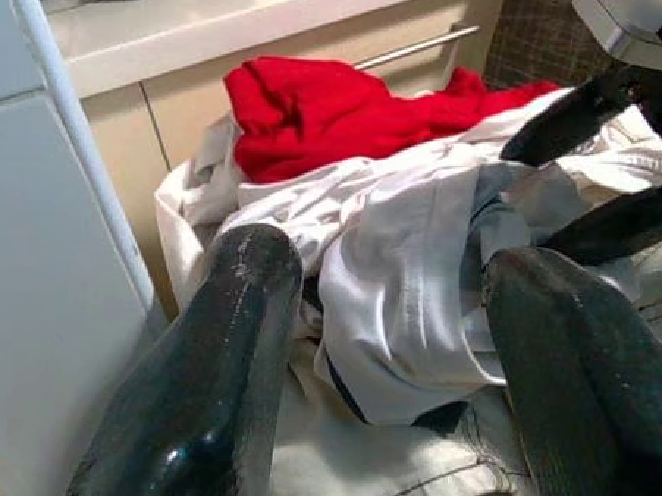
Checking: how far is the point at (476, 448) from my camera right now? The camera is 23.2 centimeters from the point at (476, 448).
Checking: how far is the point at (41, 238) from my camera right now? The camera is 29.2 centimeters from the point at (41, 238).
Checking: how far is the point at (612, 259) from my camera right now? The camera is 22.8 centimeters from the point at (612, 259).
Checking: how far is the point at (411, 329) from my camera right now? The camera is 21.1 centimeters from the point at (411, 329).
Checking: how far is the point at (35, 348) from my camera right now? The camera is 32.0 centimeters from the point at (35, 348).
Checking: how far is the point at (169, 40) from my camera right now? The camera is 49.4 centimeters from the point at (169, 40).
